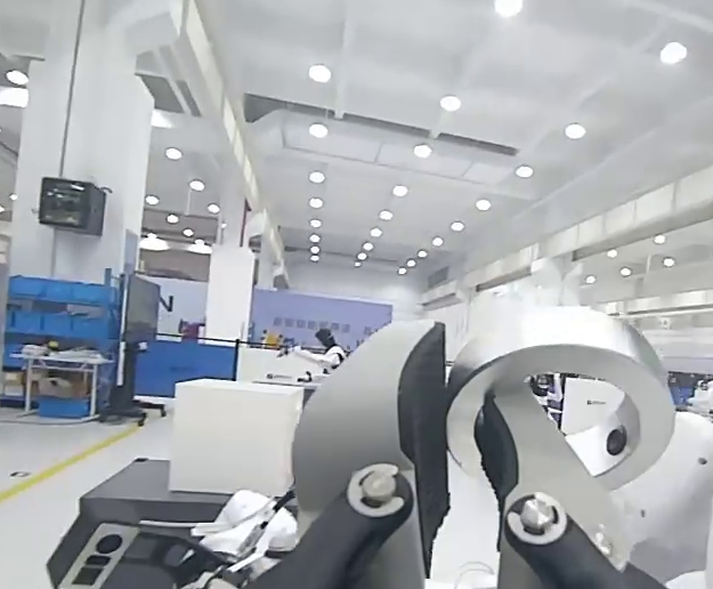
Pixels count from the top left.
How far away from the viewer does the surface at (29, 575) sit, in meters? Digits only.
2.82
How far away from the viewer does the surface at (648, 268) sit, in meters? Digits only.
7.02
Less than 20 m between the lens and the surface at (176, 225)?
yes
